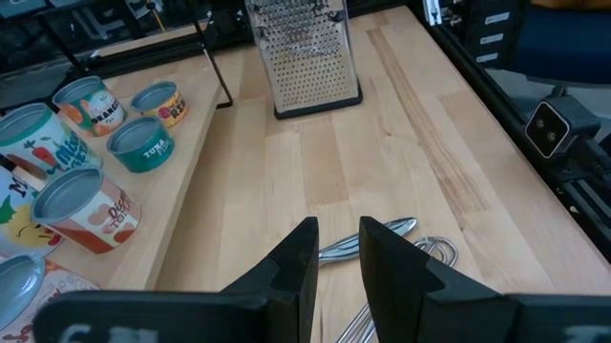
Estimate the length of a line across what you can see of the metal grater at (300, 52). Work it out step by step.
Physical size ≈ 10.8 cm
Edges: (262, 59), (349, 44)
Size in the image = √((349 - 262)² + (59 - 44)²) = 88 px
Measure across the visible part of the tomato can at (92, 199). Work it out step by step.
Physical size ≈ 5.9 cm
Edges: (71, 239), (105, 177)
Size in the image = √((105 - 71)² + (239 - 177)²) = 71 px
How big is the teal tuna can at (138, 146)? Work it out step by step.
Physical size ≈ 5.9 cm
Edges: (121, 160), (164, 127)
Size in the image = √((164 - 121)² + (160 - 127)²) = 54 px
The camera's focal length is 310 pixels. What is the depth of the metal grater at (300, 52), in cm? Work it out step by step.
Distance = focal length · physical size / size in the image = 310 · 10.8 / 88 = 38.0 cm
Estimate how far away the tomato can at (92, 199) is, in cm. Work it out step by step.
Distance = focal length · physical size / size in the image = 310 · 5.9 / 71 = 25.8 cm
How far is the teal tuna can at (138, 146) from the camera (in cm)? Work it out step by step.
Distance = focal length · physical size / size in the image = 310 · 5.9 / 54 = 33.9 cm
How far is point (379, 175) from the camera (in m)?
0.341
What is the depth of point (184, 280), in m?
0.304
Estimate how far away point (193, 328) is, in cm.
3.6
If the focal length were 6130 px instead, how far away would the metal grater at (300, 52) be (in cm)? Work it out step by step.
Distance = focal length · physical size / size in the image = 6130 · 10.8 / 88 = 752.3 cm
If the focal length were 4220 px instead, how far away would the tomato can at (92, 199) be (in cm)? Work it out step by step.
Distance = focal length · physical size / size in the image = 4220 · 5.9 / 71 = 350.7 cm
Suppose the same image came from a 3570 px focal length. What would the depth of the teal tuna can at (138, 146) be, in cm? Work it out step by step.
Distance = focal length · physical size / size in the image = 3570 · 5.9 / 54 = 390.1 cm
